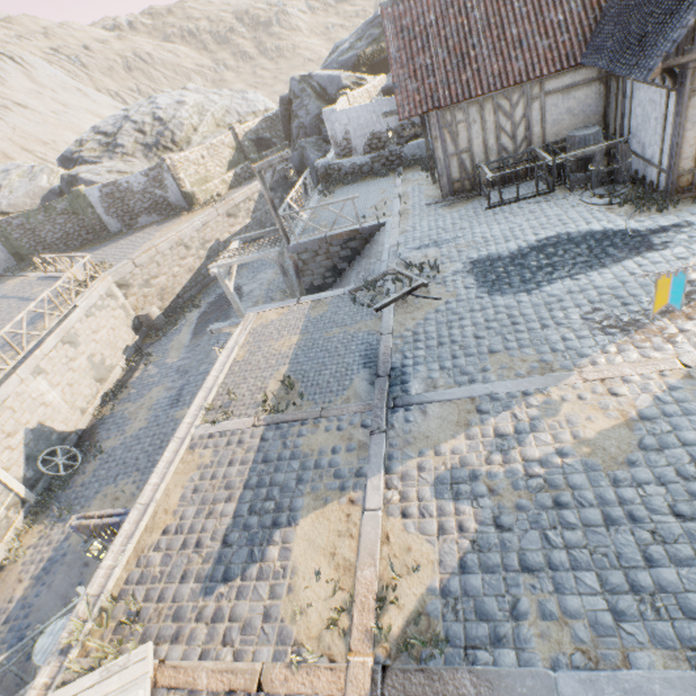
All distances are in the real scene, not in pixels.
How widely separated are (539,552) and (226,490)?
4924mm

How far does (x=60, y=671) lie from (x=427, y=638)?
4794 millimetres

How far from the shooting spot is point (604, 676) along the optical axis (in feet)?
12.8

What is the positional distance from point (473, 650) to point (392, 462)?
2.69 meters

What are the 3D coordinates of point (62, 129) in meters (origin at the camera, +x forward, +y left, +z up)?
(57.94, 38.70, 29.75)

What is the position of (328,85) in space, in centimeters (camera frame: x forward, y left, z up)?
(2784, 126, 1743)

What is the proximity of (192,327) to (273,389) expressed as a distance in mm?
13385

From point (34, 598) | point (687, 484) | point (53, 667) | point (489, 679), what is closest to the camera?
point (489, 679)

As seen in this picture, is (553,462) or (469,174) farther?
(469,174)

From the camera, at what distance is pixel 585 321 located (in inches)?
305

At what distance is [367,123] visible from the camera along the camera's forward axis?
19601mm

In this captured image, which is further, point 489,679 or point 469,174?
point 469,174

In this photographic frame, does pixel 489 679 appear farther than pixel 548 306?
No

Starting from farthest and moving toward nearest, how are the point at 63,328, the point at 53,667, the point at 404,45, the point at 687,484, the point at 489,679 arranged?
the point at 63,328 > the point at 404,45 > the point at 53,667 > the point at 687,484 > the point at 489,679

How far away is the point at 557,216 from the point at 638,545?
922cm

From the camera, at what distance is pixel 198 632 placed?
5.47 metres

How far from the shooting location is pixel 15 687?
9.19 m

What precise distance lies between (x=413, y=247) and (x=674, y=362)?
7.68m

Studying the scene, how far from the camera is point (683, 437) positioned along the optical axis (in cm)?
544

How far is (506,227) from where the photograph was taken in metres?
11.8

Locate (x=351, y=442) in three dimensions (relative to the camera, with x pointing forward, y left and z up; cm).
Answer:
(721, -8, -162)

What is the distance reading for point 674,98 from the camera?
9198 millimetres

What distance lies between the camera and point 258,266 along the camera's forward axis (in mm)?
24727
